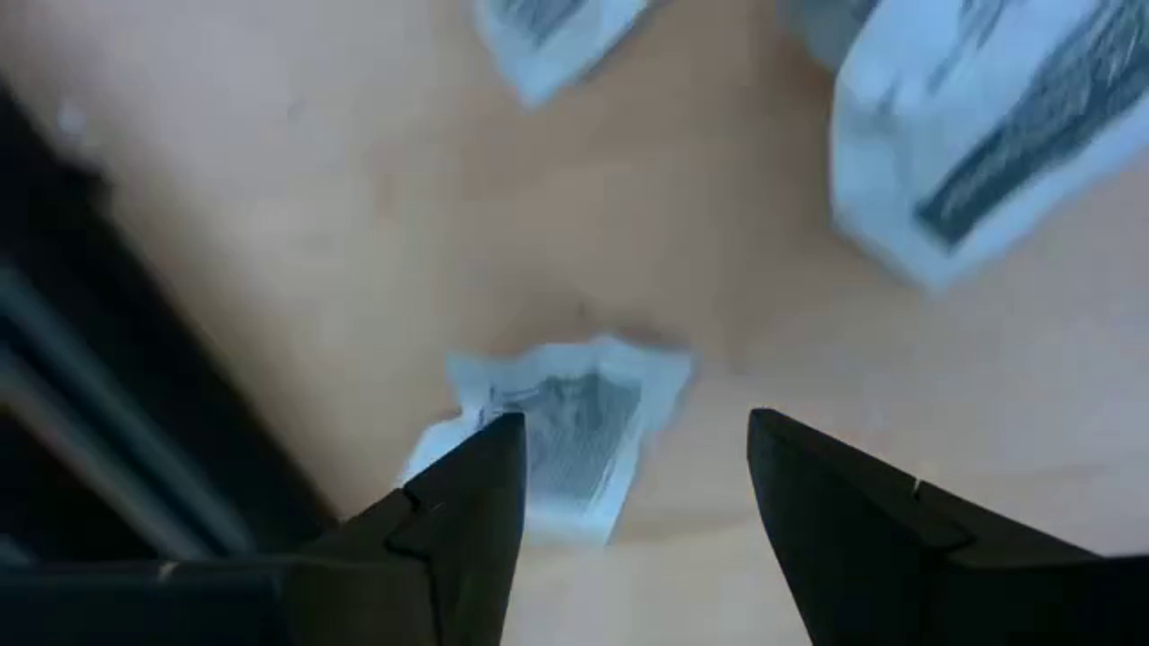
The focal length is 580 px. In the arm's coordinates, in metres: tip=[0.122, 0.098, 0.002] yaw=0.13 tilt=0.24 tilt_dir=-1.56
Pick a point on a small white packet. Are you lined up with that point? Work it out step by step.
Small white packet: at (548, 36)
Where the gripper would land: (630, 393)
Gap right in the picture: about -0.015 m
Gap up in the picture: about 0.065 m
Picture right, in the arm's axes = (cos(yaw), sin(yaw)) = (cos(0.13), sin(0.13)) = (0.992, 0.130)
Picture up, in the arm's axes = (-sin(yaw), cos(yaw)) = (-0.130, 0.992)
Move = gap right * picture right + gap up * picture up = -0.015 * (0.992, 0.130) + 0.065 * (-0.130, 0.992) = (-0.023, 0.063) m
Goal = tip + move = (0.122, 0.098) + (-0.023, 0.063) = (0.099, 0.161) m
Length of the move = sqrt((-0.023)^2 + 0.063^2) = 0.067 m
Lined up (within 0.02 m)? 0.067 >= 0.02, so no
